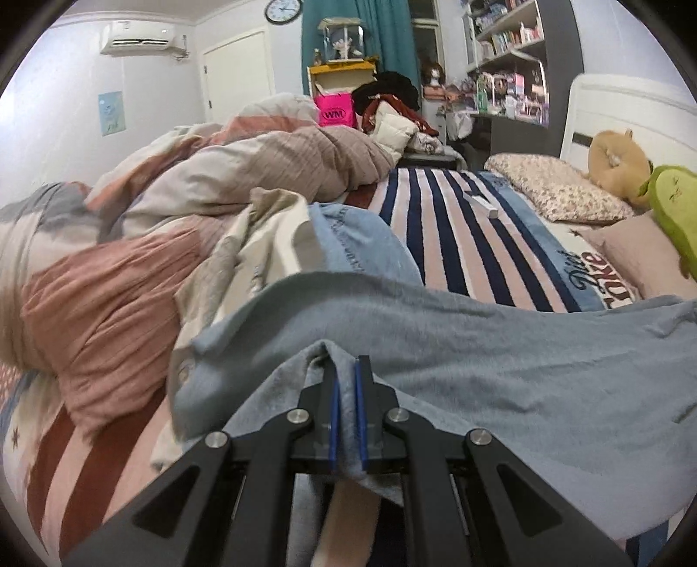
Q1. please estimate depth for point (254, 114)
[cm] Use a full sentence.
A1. The distance between the lens and point (254, 114) is 51.6 cm.

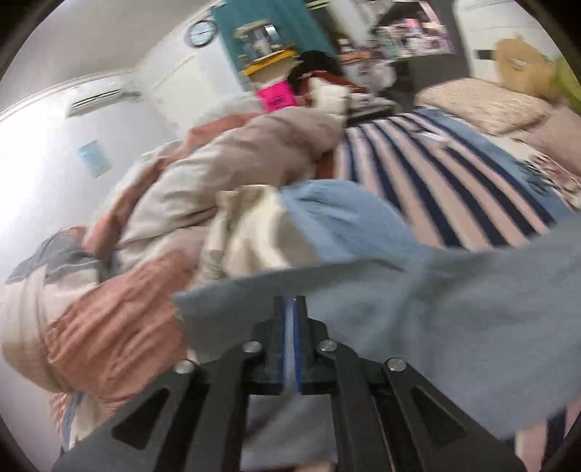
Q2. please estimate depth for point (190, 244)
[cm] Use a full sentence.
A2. The distance between the lens and point (190, 244) is 33.2 cm.

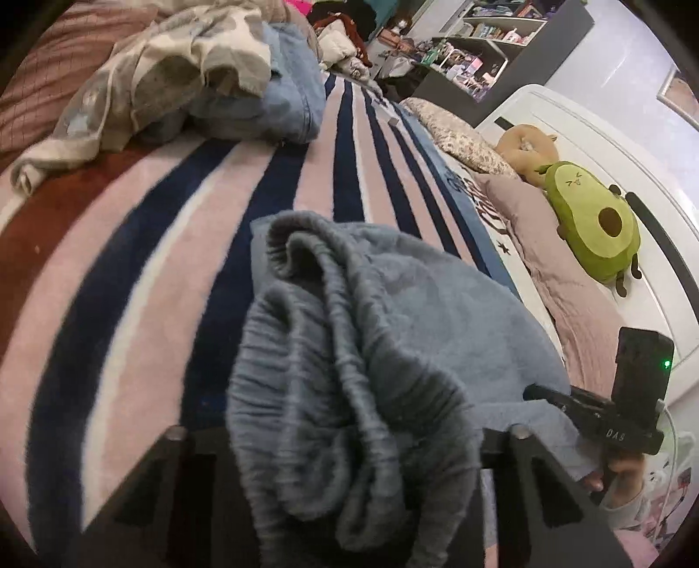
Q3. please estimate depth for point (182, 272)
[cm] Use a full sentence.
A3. The distance between the lens and point (182, 272) is 11.9 cm.

